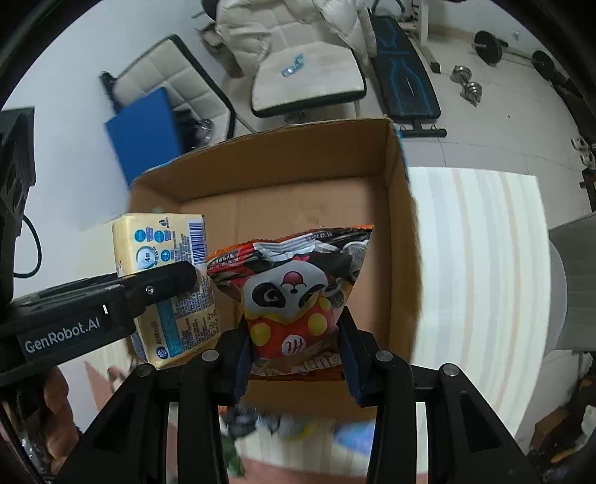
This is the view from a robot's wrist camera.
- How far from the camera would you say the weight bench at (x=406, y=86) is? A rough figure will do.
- 84 centimetres.
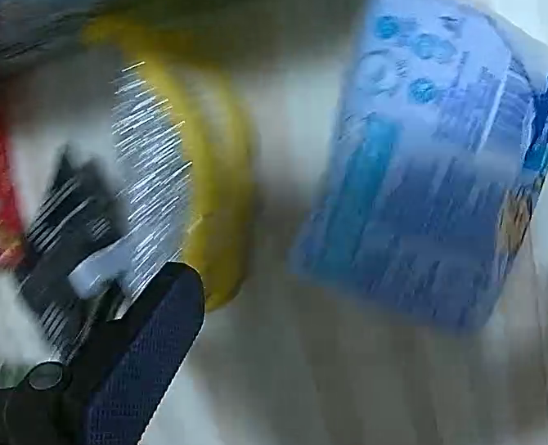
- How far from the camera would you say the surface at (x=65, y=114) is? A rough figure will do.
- 24 centimetres.
